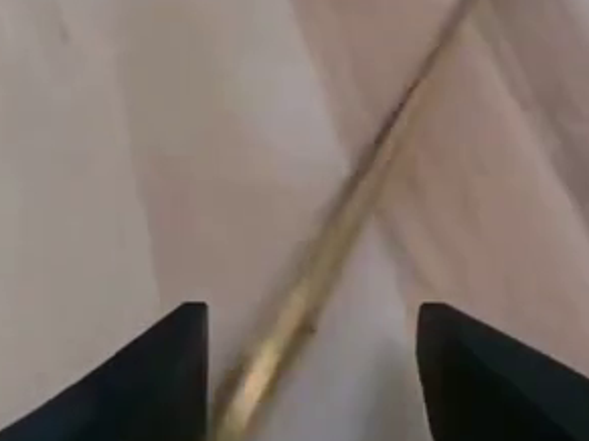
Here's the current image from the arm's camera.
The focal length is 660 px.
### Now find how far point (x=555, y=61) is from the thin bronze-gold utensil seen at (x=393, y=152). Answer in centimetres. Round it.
Roughly 5 centimetres.

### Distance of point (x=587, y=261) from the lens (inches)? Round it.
About 5 inches from the camera.

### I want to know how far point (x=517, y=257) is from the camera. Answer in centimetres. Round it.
The depth is 13 centimetres.

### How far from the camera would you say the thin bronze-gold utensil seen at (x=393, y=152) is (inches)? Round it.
The depth is 6 inches.

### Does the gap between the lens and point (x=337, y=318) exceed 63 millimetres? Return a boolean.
true

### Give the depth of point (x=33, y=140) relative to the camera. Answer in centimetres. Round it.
The depth is 13 centimetres.

